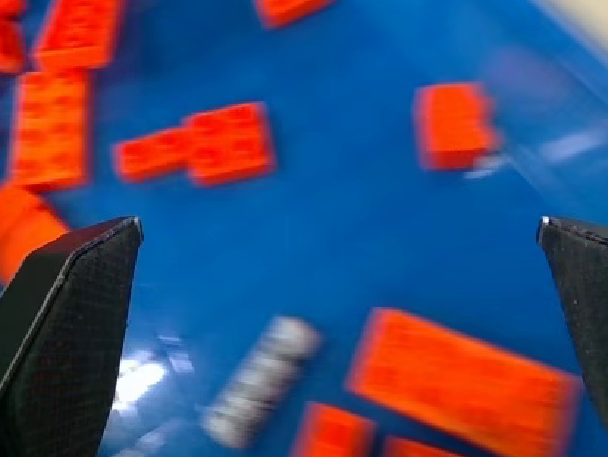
The distance between the lens and the surface at x=335, y=453 is 17.1 cm.
Measured from the camera, the closer of the surface at x=433, y=75 and the surface at x=196, y=340 is the surface at x=196, y=340.
The z-distance from the camera to the surface at x=479, y=343 is 19.0 cm.
From where the picture was taken, the surface at x=68, y=409 is about 6.9 cm away.
Measured from the camera, the surface at x=419, y=112 is 23.0 cm away.
